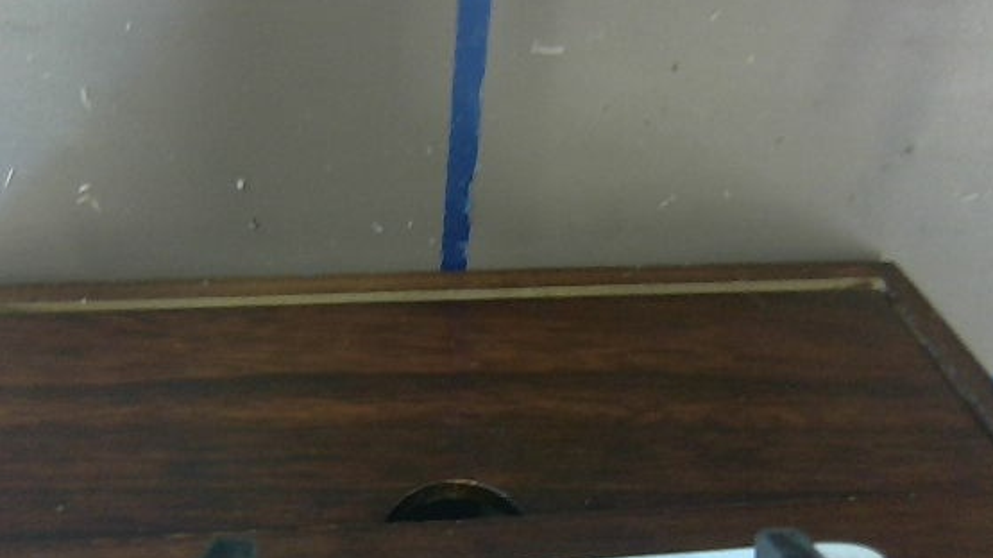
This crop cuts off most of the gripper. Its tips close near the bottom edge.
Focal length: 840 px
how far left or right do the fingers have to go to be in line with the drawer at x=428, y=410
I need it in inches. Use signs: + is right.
-0.7

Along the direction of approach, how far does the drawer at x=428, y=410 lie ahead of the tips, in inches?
3.7

